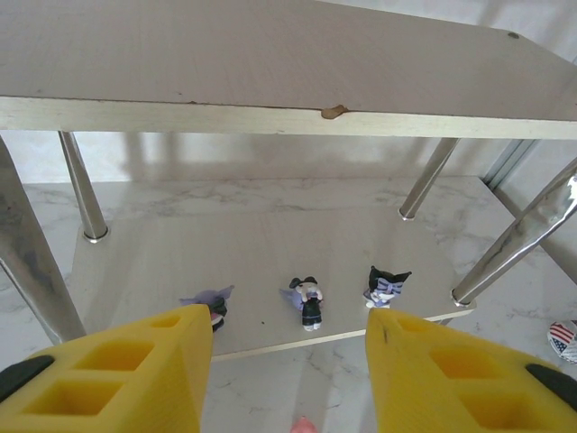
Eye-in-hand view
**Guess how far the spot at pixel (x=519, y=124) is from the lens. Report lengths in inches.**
9 in

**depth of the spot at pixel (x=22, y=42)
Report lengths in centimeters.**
16 cm

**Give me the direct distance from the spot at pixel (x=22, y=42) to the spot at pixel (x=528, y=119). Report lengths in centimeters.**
29 cm

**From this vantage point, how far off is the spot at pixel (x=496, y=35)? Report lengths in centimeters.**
38 cm

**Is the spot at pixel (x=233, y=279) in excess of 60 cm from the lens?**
no

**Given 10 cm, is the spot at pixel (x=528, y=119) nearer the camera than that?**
no

